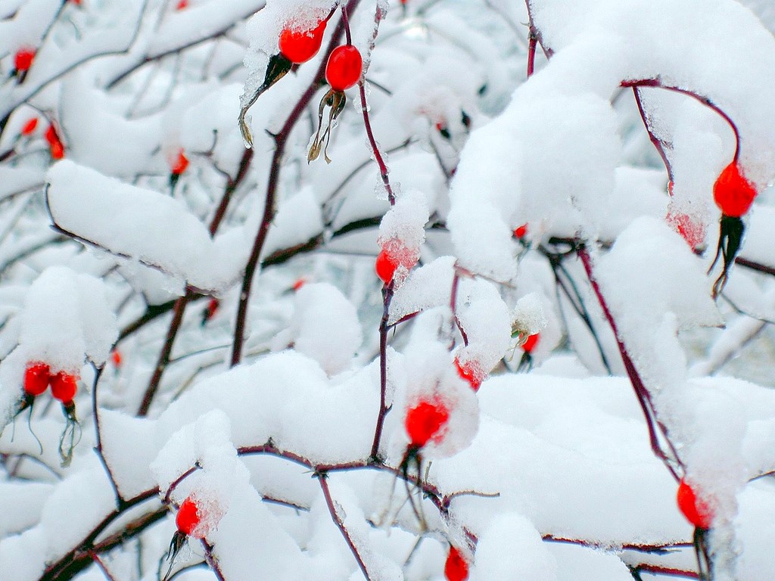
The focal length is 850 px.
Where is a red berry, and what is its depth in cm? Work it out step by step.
Location: (733, 191)
Opposite edges: (729, 164), (737, 217)
Apparent span = √((737 - 729)² + (217 - 164)²) = 54 px
True span ≈ 1.8 cm
Distance from the camera = focal length × true span / apparent span = 850 × 1.8 / 54 = 28.3 cm
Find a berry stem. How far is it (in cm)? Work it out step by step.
Location: (635, 377)
Opposite edges: (579, 247), (676, 480)
Apparent span = √((676 - 579)² + (480 - 247)²) = 252 px
True span ≈ 8.2 cm
Distance from the camera = focal length × true span / apparent span = 850 × 8.2 / 252 = 27.7 cm
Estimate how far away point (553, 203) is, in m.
0.278
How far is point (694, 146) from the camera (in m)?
0.308
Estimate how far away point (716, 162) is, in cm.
30.3
